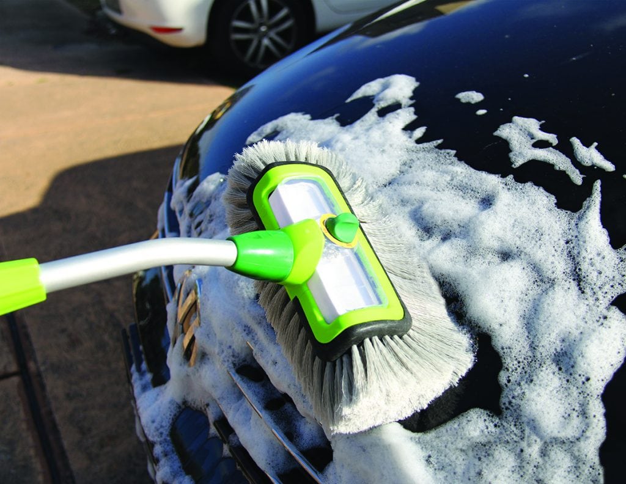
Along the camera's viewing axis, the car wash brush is 843 millimeters out.
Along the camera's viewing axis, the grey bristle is 827 millimeters out.
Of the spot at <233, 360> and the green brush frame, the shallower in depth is the green brush frame.
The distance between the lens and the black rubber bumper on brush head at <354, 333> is 819 millimeters.
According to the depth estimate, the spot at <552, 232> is 934 millimeters from the camera.
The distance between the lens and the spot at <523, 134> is 1031 millimeters.
